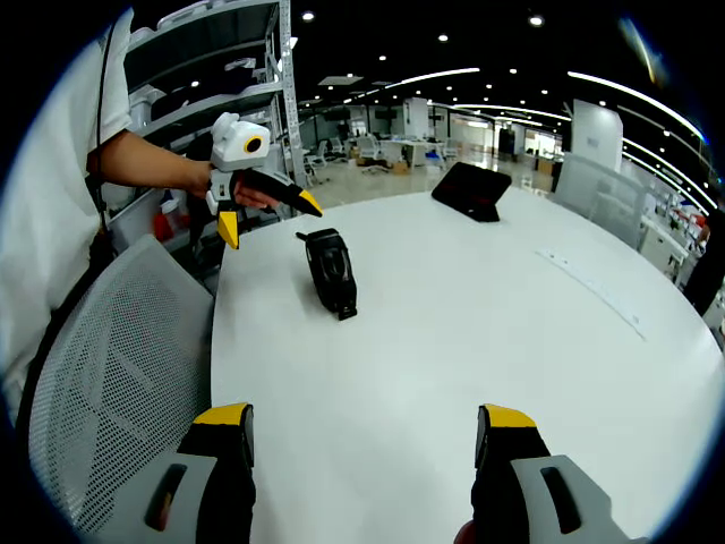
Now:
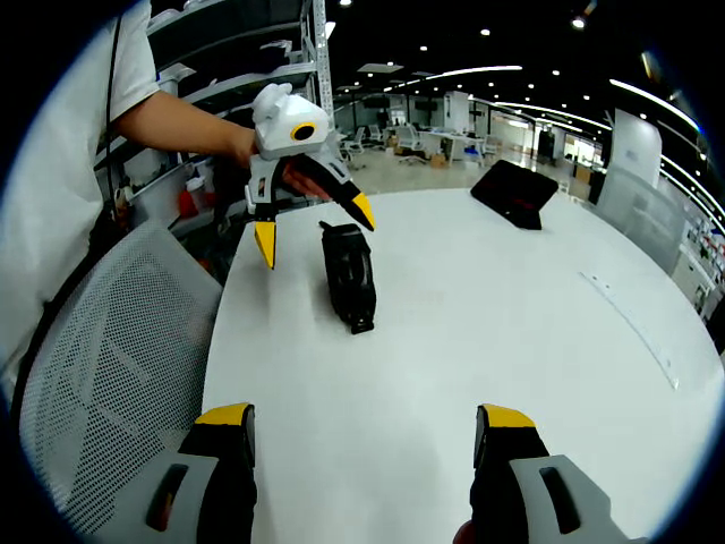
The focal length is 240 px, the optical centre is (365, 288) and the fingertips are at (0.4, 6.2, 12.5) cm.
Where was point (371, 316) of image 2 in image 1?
[354, 304]
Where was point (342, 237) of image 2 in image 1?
[323, 239]
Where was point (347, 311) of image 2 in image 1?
[332, 301]
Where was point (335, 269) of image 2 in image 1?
[321, 265]
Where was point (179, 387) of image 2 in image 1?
[183, 392]
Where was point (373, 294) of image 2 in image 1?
[354, 285]
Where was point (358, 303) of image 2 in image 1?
[342, 294]
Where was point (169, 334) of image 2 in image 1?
[170, 342]
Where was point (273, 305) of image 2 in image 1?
[265, 306]
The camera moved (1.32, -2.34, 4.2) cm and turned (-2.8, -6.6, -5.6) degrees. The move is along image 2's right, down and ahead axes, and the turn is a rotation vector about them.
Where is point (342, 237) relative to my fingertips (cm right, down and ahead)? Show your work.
Same point in image 1: (323, 239)
Lens distortion: small
With the camera's turn undone = (323, 239) rotated by (2.8, 6.6, 5.6) degrees = (356, 225)
Shift in x = 356 - 342 = 14 px
Pixels from centre = 356 - 365 = -9 px
Depth = (focal length × move right - pixels from centre × move ahead) / shift = (240 × 1.32 - (-9) × 4.2) / 14 = (316.8 - (-37.8)) / 14 = 354.6 / 14 = 25.3 cm
Right of the camera = (x - centre x) × depth / focal length = (342 - 365) × 25.3 / 240 = -2.4 cm
Down from the camera = (y - centre y) × depth / focal length = (237 - 288) × 25.3 / 240 = -5.4 cm
From the fingertips = (right, down, depth) - fingertips = (-2.4, -5.4, 25.3) - (0.4, 6.2, 12.5) = (-2.8, -11.6, 12.8) cm
Between the fingers? no
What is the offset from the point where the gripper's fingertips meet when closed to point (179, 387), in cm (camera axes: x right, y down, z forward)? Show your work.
Same point in image 1: (183, 392)
Lens distortion: too large to triangulate
Depth ≈ 19.7 cm
Right of the camera ≈ -21.3 cm
Down from the camera ≈ 11.3 cm
From the fingertips = (right, down, depth) - fingertips = (-21.3, 11.3, 19.7) - (0.4, 6.2, 12.5) = (-21.7, 5.1, 7.2) cm
Between the fingers? no
